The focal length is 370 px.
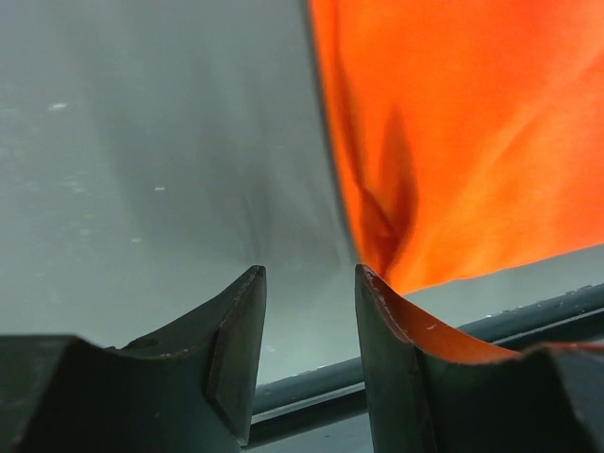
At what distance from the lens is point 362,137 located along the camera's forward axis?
12.2 cm

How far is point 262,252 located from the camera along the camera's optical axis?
153 millimetres

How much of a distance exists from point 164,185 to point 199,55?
0.05 meters

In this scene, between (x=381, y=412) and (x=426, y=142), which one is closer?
(x=381, y=412)

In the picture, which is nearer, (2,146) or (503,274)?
(2,146)

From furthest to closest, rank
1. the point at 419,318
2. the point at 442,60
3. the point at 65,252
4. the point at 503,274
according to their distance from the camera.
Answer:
the point at 503,274
the point at 65,252
the point at 442,60
the point at 419,318

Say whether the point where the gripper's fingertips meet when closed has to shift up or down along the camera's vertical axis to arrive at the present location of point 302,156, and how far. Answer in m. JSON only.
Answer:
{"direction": "up", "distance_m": 0.046}

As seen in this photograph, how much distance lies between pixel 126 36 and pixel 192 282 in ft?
0.30

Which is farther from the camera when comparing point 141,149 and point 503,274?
point 503,274

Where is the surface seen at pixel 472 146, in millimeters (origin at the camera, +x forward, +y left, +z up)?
(116, -52, 25)

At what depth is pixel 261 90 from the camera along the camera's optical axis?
0.419 ft

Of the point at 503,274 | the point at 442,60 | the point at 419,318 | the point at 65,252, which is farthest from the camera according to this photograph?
the point at 503,274

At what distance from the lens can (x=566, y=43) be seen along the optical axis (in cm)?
10.8

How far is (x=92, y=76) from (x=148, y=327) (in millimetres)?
99

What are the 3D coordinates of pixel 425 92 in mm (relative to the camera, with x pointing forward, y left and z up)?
(113, -36, 41)

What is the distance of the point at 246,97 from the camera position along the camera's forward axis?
0.13 meters

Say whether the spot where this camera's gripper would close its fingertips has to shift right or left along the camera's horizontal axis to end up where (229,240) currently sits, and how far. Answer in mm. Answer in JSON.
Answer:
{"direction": "left", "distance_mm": 32}

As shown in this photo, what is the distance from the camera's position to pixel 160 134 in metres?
0.13

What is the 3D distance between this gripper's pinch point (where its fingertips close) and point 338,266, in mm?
19

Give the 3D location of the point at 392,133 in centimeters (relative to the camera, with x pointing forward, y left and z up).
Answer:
(11.8, -2.7, 3.0)

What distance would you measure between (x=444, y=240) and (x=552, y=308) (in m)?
0.11

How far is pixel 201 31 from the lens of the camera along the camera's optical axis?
11.7 centimetres

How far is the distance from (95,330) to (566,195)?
20.2 cm

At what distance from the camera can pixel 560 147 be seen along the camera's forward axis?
13.8 centimetres

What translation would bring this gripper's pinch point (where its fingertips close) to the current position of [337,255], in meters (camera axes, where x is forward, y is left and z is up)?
(0.011, -0.012, 0.007)

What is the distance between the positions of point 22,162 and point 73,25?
48 mm

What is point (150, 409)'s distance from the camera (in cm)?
5.4
